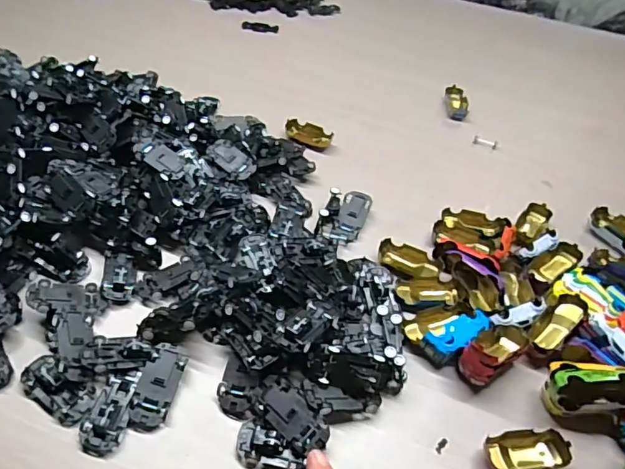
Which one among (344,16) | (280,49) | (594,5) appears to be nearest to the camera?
(280,49)

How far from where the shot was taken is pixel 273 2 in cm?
92.9

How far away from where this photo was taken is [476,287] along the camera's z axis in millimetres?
503

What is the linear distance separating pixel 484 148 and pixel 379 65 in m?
0.233

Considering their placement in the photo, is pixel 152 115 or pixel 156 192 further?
pixel 152 115

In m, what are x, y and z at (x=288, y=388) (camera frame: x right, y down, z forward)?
(-0.019, 0.119, 0.382)

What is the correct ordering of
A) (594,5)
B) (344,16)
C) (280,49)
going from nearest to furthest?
(280,49), (344,16), (594,5)

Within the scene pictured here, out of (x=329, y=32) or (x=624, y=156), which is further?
(x=329, y=32)

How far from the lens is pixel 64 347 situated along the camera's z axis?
0.384m

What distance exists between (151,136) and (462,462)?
1.409 feet

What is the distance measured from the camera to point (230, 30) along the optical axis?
85.3cm

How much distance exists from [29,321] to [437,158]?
0.506 m

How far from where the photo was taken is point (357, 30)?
0.896m

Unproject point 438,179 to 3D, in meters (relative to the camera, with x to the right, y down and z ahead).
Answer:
(0.156, -0.069, 0.625)

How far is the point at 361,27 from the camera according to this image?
901mm

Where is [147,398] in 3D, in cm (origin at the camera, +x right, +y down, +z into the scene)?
(-12.6, 12.6, 37.3)

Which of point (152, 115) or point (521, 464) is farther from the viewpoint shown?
point (152, 115)

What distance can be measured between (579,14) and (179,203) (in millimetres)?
1988

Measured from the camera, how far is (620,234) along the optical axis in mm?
563

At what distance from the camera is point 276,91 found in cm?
72.7

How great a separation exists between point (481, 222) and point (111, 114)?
43.4 centimetres

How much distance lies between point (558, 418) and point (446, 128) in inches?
16.17

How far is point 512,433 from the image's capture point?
1.294ft
